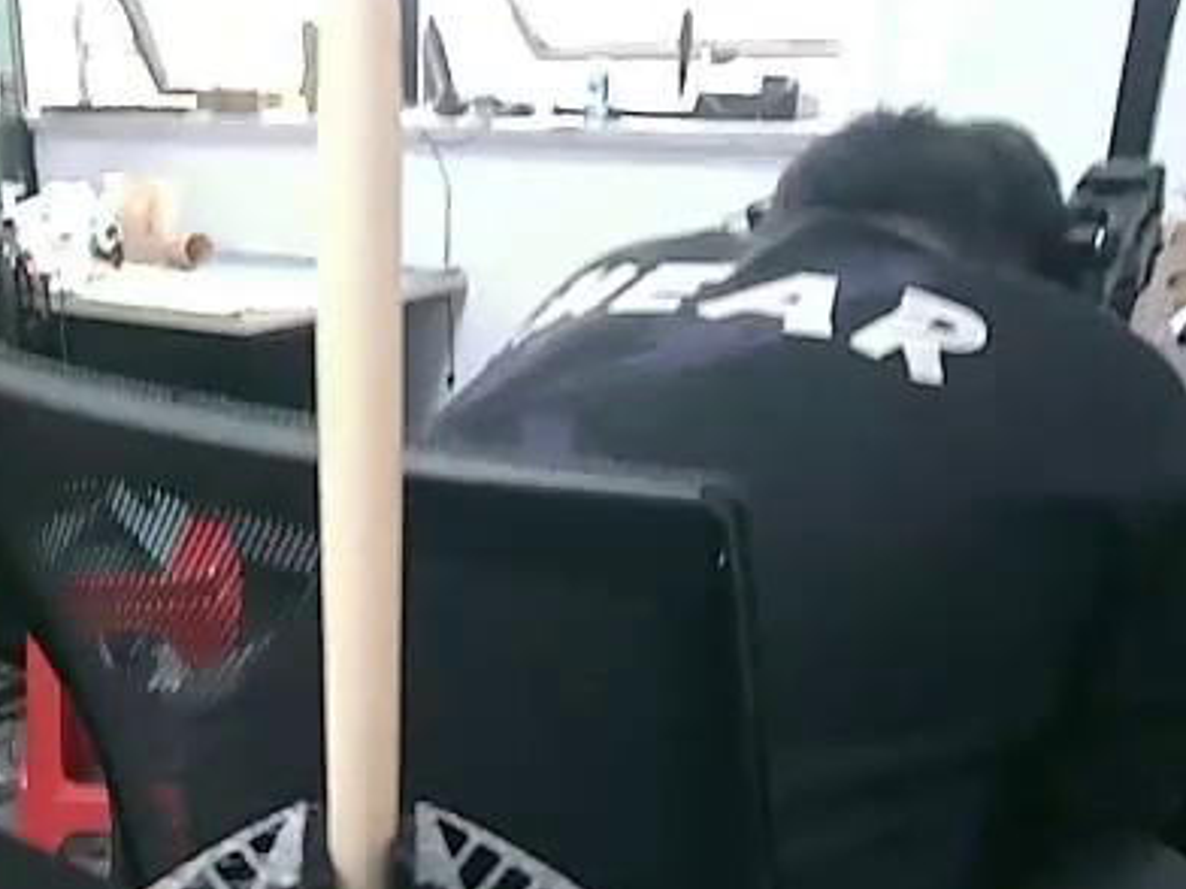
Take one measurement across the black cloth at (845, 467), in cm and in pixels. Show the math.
True size ≈ 43.2 cm
Opposite edges: (687, 237), (1098, 835)
Apparent size = sqrt((1098 - 687)^2 + (835 - 237)^2) = 726 px
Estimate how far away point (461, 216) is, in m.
2.41
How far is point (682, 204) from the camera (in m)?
2.21
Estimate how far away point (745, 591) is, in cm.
40.0
